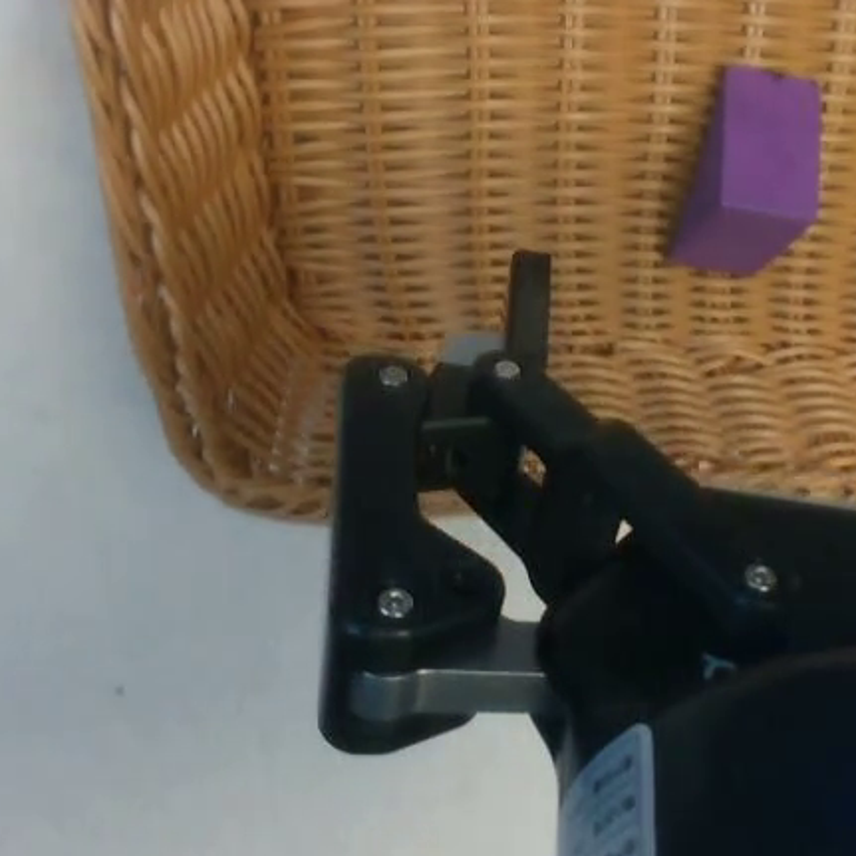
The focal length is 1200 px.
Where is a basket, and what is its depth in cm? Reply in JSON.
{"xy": [330, 169], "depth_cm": 33.1}
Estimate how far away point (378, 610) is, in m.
0.14
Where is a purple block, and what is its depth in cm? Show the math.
Location: (755, 189)
Edge pixels: (732, 270), (790, 78)
Size in pixels = √((790 - 732)² + (270 - 78)²) = 201 px
True size ≈ 5.4 cm
Depth = focal length · true size / size in pixels = 1200 · 5.4 / 201 = 32.2 cm
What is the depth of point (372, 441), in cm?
16.6
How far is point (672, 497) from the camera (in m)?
0.15
